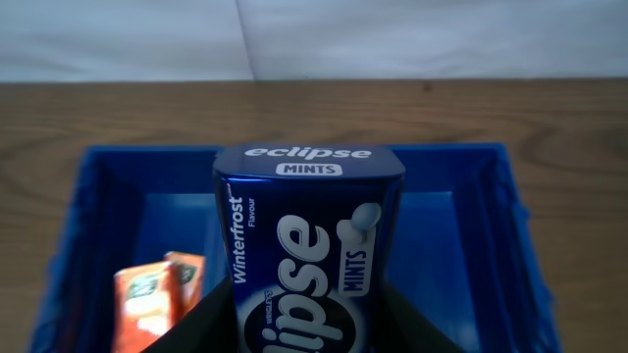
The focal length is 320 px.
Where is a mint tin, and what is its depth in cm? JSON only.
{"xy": [309, 235], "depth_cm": 6.3}
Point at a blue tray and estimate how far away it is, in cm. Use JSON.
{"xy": [480, 167], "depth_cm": 24.7}
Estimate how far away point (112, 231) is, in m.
0.238
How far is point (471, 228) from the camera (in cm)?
26.1
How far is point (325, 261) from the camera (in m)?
0.065
